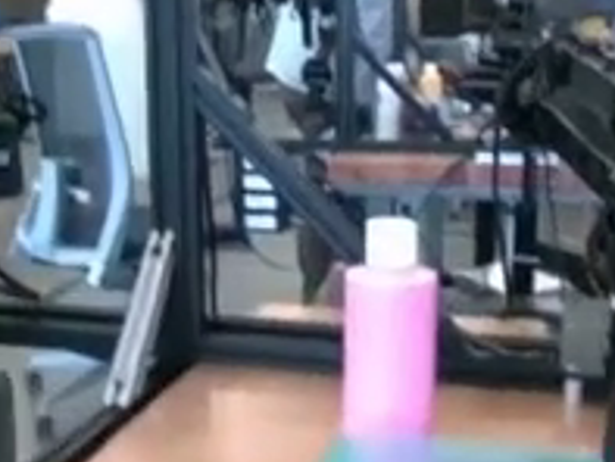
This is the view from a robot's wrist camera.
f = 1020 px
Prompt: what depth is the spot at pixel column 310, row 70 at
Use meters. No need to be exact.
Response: 2.5

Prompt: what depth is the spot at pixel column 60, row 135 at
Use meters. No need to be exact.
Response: 2.9

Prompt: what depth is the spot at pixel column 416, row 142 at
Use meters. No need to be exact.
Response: 2.2

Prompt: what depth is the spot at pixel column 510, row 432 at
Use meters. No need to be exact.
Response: 0.7

